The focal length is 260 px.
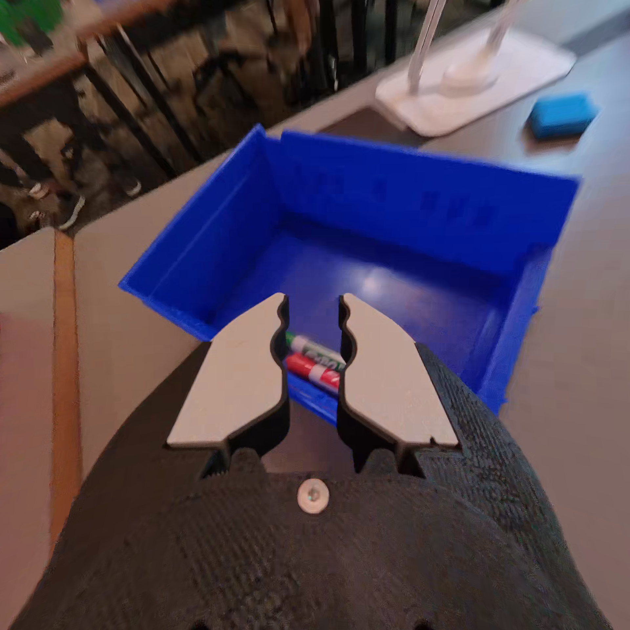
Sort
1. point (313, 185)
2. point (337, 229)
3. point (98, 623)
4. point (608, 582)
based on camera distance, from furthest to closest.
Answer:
point (337, 229)
point (313, 185)
point (608, 582)
point (98, 623)

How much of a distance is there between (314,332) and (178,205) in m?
0.315

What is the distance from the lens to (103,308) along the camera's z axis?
0.357 meters

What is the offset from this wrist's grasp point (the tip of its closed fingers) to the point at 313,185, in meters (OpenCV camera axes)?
(-0.001, -0.136, 0.150)

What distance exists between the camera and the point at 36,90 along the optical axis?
1.029 meters

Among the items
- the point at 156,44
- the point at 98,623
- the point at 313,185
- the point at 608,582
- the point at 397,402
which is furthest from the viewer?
the point at 156,44

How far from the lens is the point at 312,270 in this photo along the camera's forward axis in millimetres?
310

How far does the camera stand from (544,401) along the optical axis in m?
0.213

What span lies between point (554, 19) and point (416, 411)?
2.239 feet

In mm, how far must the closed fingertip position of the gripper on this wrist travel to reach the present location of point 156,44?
1583

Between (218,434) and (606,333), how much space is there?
312mm

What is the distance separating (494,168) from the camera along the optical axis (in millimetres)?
193

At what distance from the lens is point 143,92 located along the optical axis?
2.168 m

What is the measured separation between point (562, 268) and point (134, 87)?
296.7 centimetres

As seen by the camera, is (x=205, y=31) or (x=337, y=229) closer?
(x=337, y=229)

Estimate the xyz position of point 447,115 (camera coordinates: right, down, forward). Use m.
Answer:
(0.184, -0.277, 0.366)

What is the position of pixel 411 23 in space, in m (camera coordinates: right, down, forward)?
(0.692, -2.089, 1.892)

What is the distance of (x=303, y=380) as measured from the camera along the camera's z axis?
0.248m

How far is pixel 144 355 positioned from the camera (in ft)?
1.031

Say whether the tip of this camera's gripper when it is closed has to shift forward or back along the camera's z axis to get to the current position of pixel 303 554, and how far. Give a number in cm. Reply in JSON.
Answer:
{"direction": "back", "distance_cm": 10.2}

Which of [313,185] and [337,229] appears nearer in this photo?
[313,185]

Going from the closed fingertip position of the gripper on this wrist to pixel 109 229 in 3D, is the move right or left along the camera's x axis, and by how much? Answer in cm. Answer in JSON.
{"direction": "left", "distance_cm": 33.1}

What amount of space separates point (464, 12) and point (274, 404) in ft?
9.605

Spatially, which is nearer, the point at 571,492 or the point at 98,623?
the point at 98,623

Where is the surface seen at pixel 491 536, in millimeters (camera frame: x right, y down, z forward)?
(30, 38, 45)

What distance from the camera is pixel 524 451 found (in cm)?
20.3

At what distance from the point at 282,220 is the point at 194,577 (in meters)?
0.355
